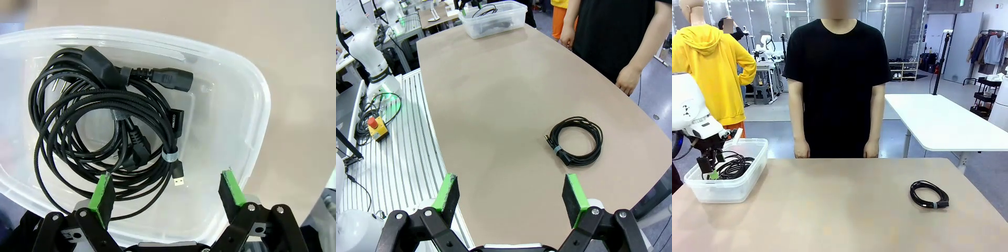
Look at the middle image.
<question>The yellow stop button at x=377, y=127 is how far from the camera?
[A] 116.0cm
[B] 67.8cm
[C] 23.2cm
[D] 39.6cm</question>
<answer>[B]</answer>
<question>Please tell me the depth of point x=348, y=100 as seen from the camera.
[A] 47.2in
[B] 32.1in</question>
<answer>[B]</answer>
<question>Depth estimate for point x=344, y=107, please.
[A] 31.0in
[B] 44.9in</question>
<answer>[A]</answer>
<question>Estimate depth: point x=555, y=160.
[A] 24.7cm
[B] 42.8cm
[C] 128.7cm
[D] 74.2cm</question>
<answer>[B]</answer>
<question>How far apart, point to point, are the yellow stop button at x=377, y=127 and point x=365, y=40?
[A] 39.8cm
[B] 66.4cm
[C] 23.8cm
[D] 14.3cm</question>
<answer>[A]</answer>
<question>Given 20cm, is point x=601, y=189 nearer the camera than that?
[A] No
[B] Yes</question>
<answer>[A]</answer>
